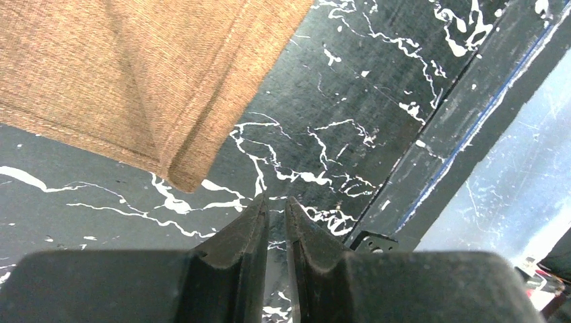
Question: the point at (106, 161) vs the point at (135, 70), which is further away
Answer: That would be the point at (106, 161).

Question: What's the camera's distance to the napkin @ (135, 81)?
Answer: It's about 16.9 cm away.

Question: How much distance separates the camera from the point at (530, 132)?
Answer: Somewhere near 36.9 cm.

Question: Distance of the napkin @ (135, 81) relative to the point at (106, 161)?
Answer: Around 5.7 cm, point to point.

